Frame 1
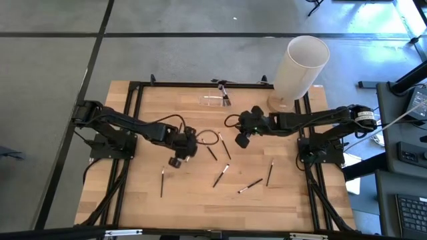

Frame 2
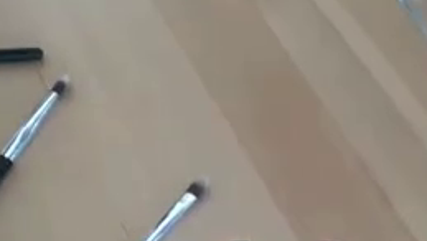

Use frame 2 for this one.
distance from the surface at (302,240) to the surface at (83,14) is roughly 18.7 centimetres
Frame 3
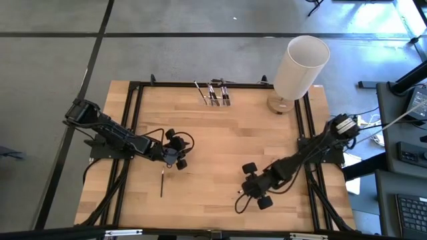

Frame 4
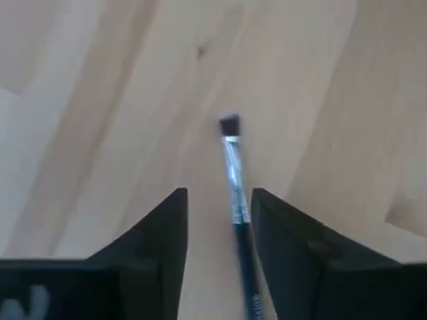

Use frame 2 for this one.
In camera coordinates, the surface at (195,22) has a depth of 32.7 centimetres.
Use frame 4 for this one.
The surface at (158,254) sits 6.4 centimetres from the camera.
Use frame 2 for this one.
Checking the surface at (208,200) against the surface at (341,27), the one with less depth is the surface at (208,200).
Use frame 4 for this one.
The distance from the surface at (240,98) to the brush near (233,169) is 3.9 centimetres.
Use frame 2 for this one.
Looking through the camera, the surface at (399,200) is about 26.3 centimetres away.
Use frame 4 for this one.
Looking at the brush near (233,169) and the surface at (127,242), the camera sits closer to the surface at (127,242).
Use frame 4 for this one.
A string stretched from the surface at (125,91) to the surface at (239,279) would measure 11.7 centimetres.
